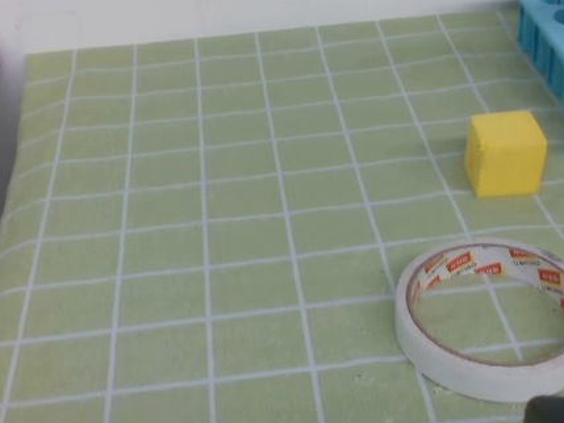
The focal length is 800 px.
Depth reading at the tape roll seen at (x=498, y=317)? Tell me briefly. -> 16.4 inches.
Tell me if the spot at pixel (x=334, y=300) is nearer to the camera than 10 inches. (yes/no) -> No
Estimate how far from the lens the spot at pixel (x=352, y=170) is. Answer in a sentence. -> That's 21.1 inches.
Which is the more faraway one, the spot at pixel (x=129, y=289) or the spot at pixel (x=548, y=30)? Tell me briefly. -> The spot at pixel (x=548, y=30).
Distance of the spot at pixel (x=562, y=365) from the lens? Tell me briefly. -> Around 14.4 inches.
